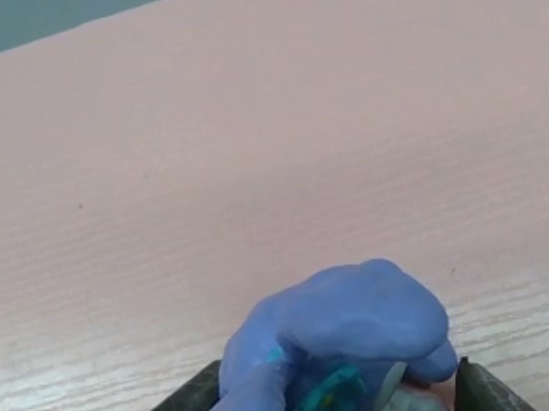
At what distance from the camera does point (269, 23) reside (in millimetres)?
206

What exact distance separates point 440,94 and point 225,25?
6.7cm

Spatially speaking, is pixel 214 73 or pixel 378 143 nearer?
pixel 378 143

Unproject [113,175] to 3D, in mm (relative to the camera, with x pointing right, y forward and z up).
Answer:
(-44, 200, 8)

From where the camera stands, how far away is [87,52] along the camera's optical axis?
0.219m

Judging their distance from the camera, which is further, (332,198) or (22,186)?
(22,186)

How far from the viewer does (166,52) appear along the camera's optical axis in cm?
21.1

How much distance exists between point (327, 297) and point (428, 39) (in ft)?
0.346

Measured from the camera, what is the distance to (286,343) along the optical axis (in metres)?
0.110

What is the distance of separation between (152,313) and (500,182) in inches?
3.67

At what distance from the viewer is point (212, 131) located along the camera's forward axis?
0.645 ft

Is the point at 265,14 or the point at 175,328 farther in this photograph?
the point at 265,14

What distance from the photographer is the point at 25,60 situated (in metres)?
0.225

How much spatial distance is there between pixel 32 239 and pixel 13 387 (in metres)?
0.041

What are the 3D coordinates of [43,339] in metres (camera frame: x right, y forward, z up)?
(-0.060, 0.186, -0.035)

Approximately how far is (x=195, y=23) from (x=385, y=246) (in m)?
0.090

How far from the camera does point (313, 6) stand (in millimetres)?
205

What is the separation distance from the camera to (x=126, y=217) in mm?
193

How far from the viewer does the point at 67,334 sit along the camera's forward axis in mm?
184

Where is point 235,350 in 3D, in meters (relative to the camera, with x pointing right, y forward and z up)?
(-0.006, 0.117, -0.025)
